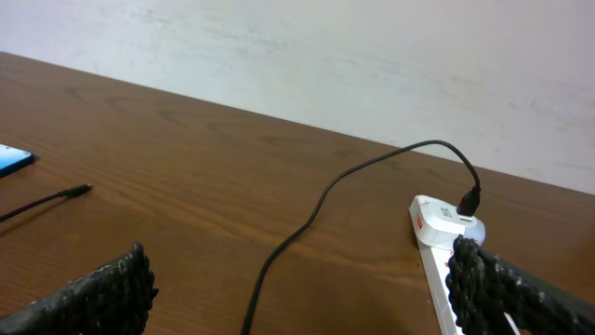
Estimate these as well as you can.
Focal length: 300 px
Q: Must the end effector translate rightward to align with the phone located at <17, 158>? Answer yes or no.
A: no
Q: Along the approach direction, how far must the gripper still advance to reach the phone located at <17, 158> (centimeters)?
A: 25.8 centimeters.
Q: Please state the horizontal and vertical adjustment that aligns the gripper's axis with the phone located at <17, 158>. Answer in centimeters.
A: Left 33.7 centimeters; down 7.0 centimeters.
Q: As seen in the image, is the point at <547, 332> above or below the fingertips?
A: Below.
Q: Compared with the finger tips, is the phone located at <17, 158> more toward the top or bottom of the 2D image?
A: Top.
